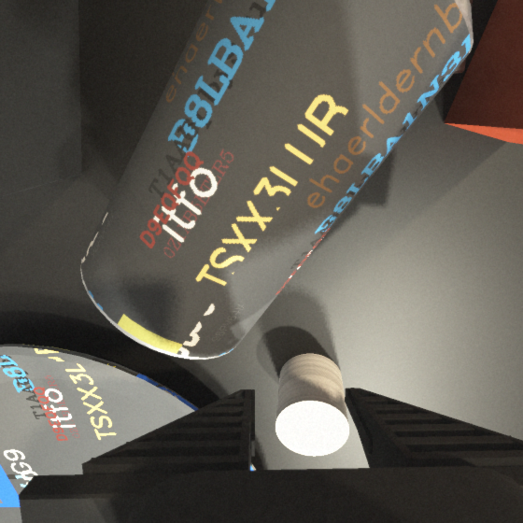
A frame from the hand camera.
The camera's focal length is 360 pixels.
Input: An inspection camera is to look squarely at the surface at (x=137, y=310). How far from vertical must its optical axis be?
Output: About 6 degrees
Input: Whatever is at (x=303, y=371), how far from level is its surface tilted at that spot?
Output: About 90 degrees
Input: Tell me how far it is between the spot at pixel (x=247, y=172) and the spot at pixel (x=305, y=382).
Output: About 11.1 cm
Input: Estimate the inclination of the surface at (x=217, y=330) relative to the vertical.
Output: About 53 degrees
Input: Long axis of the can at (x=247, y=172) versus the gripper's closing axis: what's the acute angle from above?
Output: About 56 degrees
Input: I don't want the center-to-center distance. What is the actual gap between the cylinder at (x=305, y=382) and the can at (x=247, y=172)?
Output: About 4.0 cm
